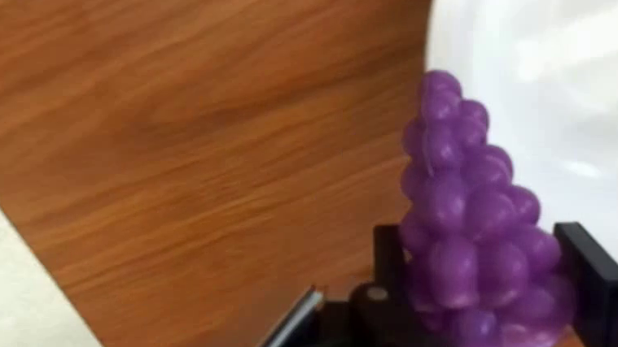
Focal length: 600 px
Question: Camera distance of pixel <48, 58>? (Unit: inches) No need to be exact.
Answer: 10 in

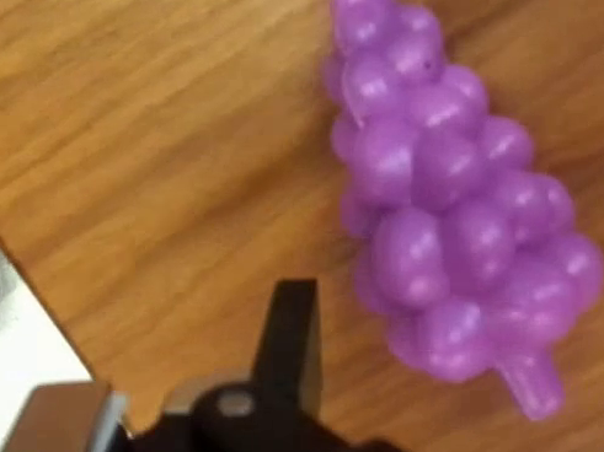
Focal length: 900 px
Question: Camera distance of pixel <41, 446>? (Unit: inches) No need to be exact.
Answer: 4 in

